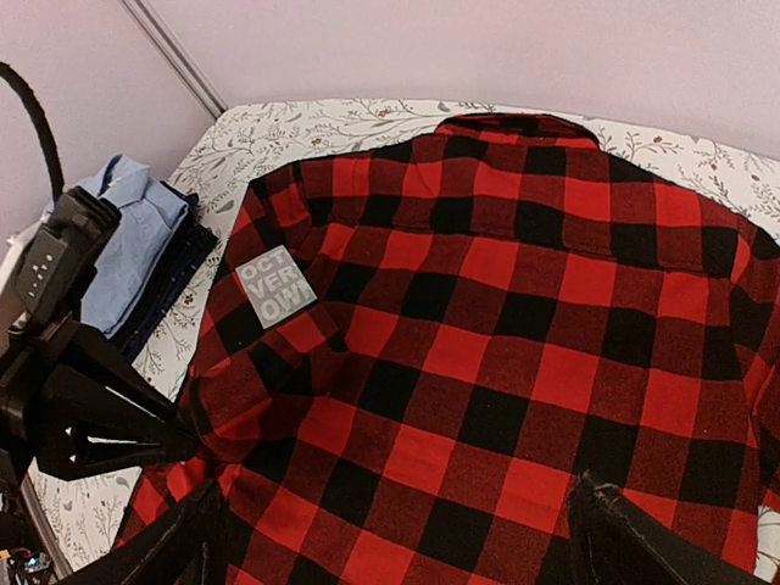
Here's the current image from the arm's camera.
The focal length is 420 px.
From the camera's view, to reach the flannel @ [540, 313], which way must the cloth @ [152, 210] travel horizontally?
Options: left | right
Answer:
right
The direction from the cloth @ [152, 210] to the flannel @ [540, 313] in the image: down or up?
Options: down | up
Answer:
down
